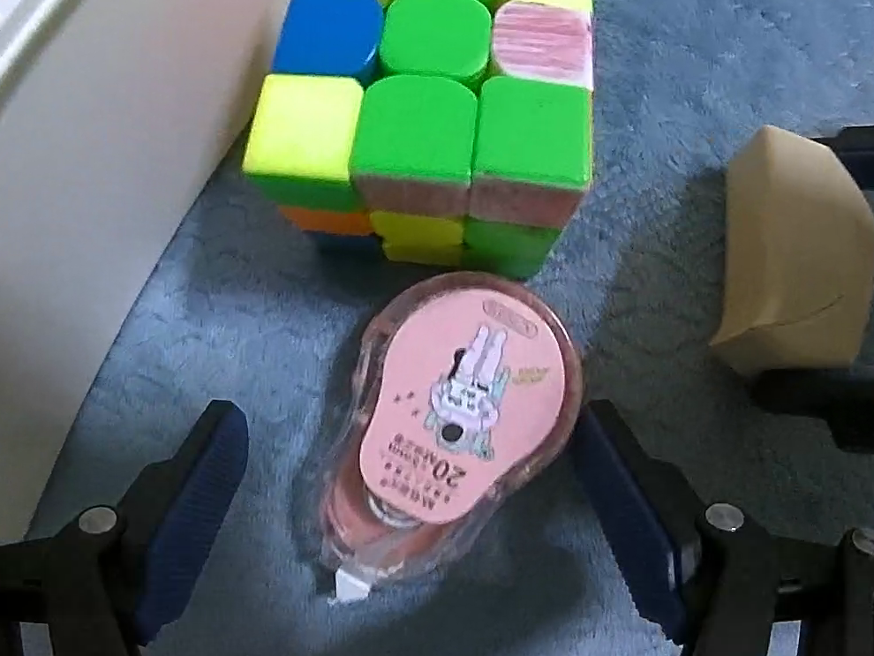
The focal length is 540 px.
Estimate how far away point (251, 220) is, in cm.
13.3
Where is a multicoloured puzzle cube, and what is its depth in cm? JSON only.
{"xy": [420, 124], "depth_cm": 8.0}
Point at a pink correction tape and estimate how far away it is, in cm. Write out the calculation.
Position in the image: (464, 372)
Endpoints: (349, 421), (542, 468)
Size in the image = √((542 - 349)² + (468 - 421)²) = 199 px
Physical size ≈ 4.1 cm
Depth = focal length × physical size / size in the image = 540 × 4.1 / 199 = 11.1 cm
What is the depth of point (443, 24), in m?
0.085
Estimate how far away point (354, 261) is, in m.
0.130
